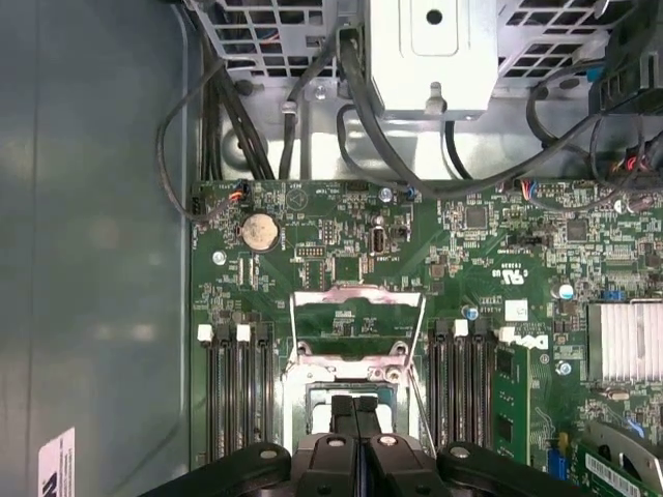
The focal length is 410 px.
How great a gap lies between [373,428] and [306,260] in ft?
0.40

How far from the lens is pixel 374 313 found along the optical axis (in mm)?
232

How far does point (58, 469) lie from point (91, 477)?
21mm

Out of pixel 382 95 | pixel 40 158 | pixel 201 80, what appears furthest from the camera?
pixel 201 80

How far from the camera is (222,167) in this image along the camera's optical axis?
0.25m

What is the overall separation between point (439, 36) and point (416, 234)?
0.11 m

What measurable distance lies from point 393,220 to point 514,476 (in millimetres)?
156

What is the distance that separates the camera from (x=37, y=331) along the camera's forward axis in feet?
0.37

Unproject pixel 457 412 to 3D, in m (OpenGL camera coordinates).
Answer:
(0.072, -0.089, -0.228)

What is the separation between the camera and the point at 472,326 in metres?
0.22

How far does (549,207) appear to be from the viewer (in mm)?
226

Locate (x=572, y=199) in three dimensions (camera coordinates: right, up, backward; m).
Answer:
(0.140, 0.031, -0.235)

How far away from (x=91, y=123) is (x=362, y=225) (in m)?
0.14

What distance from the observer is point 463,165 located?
0.25 metres

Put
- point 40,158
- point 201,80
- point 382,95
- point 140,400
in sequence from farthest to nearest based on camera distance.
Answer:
1. point 201,80
2. point 140,400
3. point 382,95
4. point 40,158

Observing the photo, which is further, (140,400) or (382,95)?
(140,400)

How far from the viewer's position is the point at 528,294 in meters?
0.23

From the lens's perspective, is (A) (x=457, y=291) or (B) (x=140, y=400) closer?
(B) (x=140, y=400)

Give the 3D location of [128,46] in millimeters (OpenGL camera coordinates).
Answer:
(-82, 85, -166)

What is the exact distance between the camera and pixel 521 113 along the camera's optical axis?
0.25 m

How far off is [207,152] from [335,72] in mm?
89

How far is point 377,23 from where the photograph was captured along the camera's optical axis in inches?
6.08

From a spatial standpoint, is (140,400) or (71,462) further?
(140,400)
